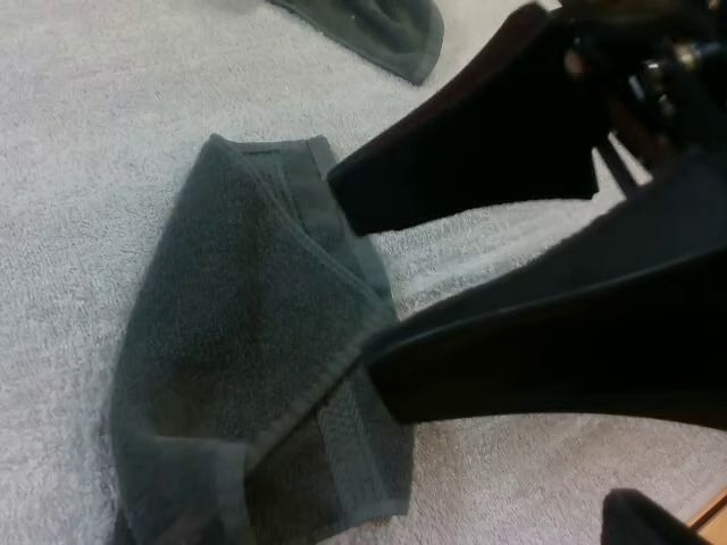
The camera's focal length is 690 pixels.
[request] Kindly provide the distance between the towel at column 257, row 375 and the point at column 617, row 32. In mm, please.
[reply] 295mm
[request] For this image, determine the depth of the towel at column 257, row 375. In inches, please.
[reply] 14.7in
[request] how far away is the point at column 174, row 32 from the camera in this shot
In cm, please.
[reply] 46.2cm
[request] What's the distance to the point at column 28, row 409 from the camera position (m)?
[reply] 0.317m
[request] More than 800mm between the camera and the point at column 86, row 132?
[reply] No
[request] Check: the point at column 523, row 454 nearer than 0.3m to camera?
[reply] No
